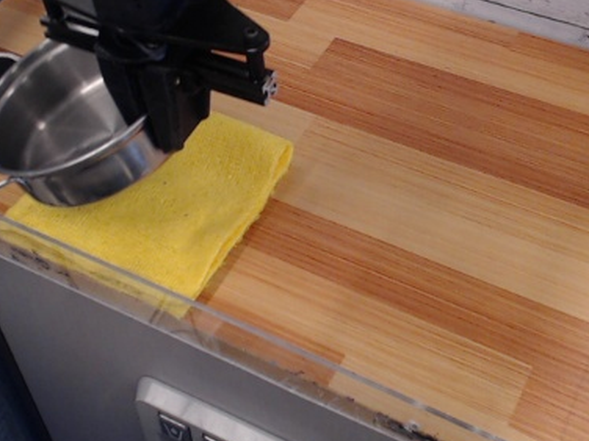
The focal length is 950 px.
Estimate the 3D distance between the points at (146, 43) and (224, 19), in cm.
3.9
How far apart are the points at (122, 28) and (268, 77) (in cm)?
5.5
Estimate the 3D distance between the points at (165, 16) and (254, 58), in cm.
3.5
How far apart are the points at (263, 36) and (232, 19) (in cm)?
1.5
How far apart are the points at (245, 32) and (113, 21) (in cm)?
4.9
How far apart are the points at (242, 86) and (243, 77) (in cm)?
0.4
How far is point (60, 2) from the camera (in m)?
0.357
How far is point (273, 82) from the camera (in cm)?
35.1
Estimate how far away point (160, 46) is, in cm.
35.9
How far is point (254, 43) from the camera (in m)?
0.329
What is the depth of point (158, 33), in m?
0.337
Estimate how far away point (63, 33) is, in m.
0.376
